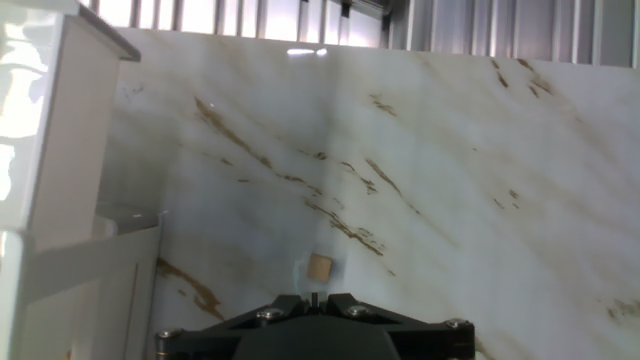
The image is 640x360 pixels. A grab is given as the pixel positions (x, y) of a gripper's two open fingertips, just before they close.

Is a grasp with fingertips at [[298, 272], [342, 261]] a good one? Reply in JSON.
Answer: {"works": true}

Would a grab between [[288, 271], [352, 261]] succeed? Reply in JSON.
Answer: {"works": true}

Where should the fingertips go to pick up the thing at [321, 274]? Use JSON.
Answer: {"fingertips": [[297, 263], [342, 269]]}

